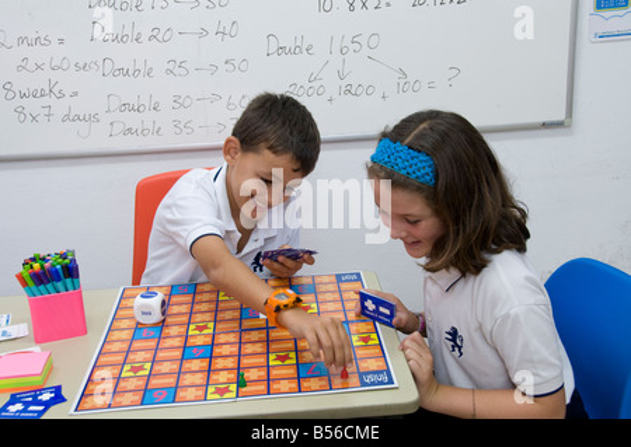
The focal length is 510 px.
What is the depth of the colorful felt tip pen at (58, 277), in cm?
96.8
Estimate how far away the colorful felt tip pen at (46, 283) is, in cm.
96.2
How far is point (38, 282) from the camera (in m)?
0.956
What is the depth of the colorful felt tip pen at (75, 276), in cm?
97.3
